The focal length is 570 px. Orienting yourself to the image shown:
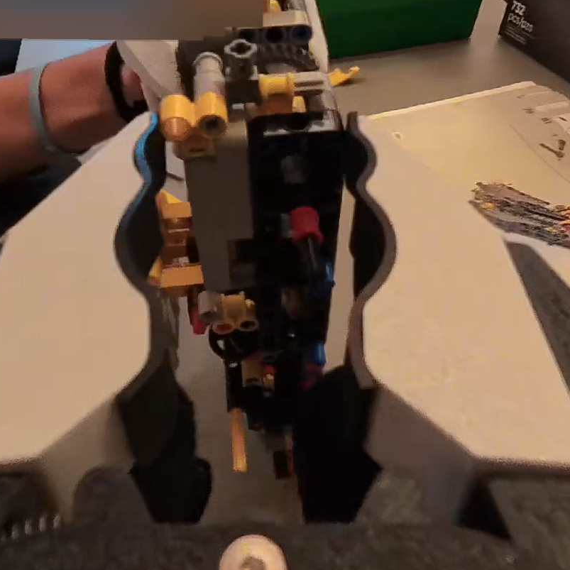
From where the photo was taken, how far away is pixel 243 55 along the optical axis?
0.127m

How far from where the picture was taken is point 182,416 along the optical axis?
0.341m

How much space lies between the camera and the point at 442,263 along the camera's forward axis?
3.56 inches

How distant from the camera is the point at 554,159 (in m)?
0.472

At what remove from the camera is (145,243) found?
0.102 m

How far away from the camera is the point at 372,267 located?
107 mm

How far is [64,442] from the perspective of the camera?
0.221ft

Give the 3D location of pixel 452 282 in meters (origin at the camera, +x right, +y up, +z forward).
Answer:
(0.025, 0.002, 0.087)

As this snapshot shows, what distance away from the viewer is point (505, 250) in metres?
0.093

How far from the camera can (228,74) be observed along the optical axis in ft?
0.420
